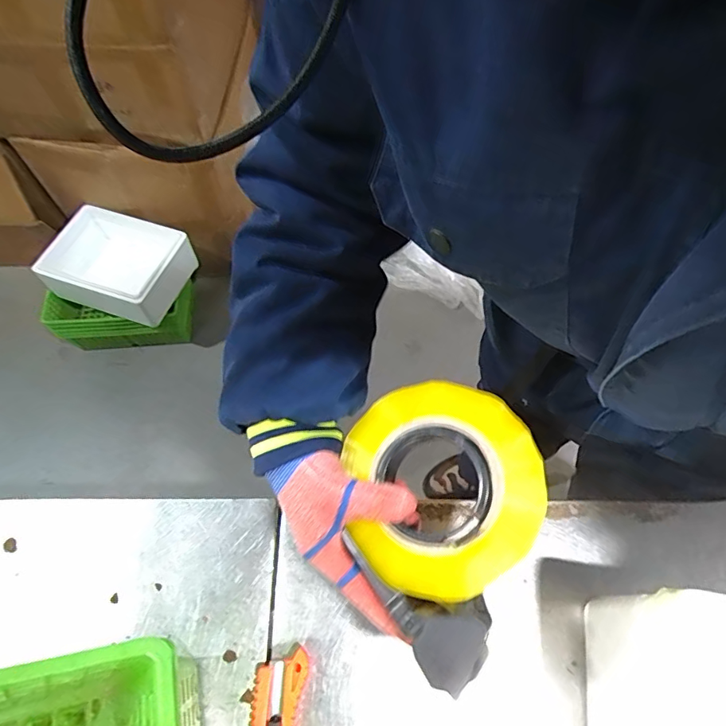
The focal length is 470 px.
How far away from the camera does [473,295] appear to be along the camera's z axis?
132.7cm

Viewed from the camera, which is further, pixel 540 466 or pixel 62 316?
pixel 62 316

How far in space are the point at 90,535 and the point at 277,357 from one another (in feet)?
0.874

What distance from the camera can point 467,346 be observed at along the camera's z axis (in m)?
1.336

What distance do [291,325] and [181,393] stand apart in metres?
1.093

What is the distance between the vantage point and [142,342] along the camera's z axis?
1.272 m

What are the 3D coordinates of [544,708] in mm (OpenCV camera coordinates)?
(138, 264, 362)

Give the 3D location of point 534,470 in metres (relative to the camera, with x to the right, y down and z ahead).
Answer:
(0.105, 0.065, 0.289)

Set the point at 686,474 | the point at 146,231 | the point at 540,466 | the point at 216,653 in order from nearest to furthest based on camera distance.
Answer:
1. the point at 540,466
2. the point at 216,653
3. the point at 686,474
4. the point at 146,231

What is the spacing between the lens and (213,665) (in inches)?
14.67

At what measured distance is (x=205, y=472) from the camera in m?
1.162

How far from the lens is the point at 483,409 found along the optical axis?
30.8cm

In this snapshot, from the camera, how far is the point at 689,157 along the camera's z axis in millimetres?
153

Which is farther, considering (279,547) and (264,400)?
(279,547)

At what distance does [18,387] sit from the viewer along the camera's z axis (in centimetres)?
122.5

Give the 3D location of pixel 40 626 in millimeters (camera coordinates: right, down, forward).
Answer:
(-260, 213, 382)

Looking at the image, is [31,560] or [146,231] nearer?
[31,560]

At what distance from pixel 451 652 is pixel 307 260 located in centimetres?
25.4

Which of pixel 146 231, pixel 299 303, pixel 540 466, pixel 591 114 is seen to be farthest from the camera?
pixel 146 231

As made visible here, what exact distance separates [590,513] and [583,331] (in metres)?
0.259

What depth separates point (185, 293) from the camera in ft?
3.912

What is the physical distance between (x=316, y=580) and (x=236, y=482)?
2.687 ft

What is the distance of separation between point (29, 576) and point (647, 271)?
0.504 m
